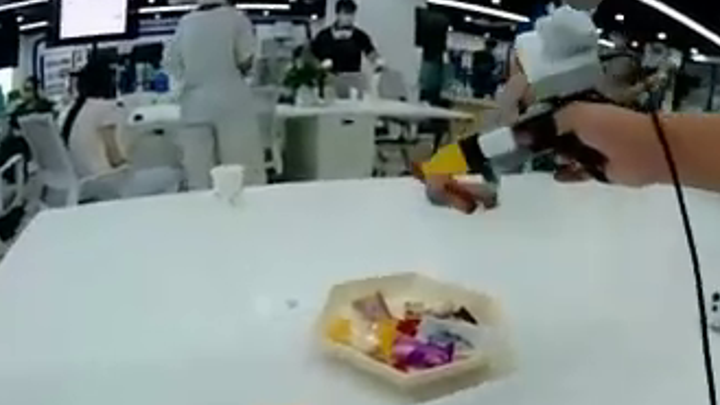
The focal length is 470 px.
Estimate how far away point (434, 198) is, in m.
1.030
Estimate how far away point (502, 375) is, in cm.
47.3
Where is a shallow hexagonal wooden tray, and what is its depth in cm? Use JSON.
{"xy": [401, 287], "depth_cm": 60.0}
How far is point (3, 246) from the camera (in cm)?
205.7
